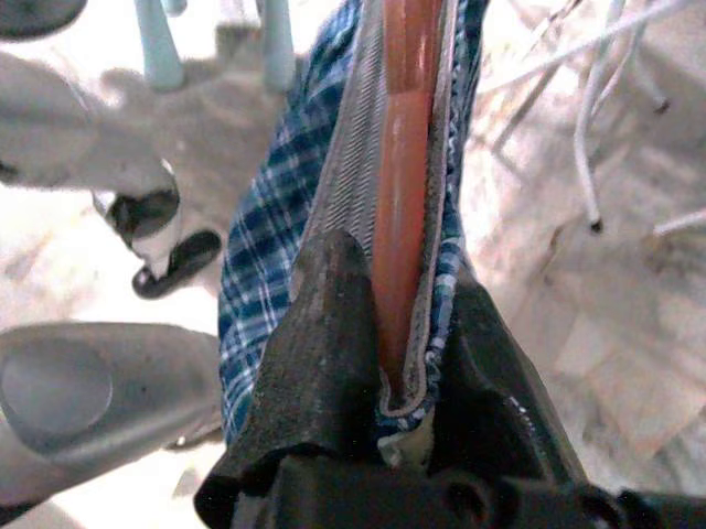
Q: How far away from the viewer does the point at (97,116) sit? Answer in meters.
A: about 0.397 m
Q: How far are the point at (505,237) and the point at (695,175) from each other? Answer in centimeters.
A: about 60.3 cm
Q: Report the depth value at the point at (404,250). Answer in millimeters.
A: about 70 mm
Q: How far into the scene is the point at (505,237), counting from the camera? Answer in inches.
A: about 39.8 in
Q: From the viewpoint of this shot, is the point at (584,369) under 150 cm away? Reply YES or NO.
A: YES
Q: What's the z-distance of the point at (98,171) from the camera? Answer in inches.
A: about 16.3 in
